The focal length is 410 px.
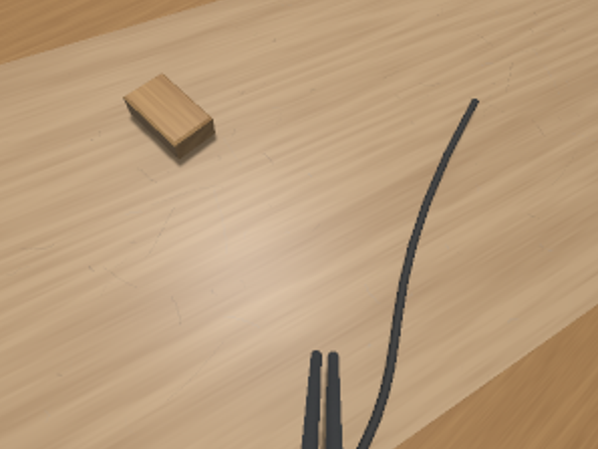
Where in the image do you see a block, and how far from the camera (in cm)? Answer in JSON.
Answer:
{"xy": [170, 115], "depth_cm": 15.9}

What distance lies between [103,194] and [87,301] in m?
0.041

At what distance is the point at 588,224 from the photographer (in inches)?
6.61

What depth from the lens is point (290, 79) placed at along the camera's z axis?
0.186m

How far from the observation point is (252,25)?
7.77 inches

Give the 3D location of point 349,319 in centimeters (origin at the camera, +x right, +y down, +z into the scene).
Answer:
(1.8, 3.4, 14.3)

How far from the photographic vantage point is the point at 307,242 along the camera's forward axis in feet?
0.505

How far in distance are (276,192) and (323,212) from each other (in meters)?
0.020

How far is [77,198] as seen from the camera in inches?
6.06

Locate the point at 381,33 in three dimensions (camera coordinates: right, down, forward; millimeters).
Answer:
(40, -92, 203)

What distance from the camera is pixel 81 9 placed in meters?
0.193

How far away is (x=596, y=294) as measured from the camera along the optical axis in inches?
6.10

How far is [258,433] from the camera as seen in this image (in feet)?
0.412
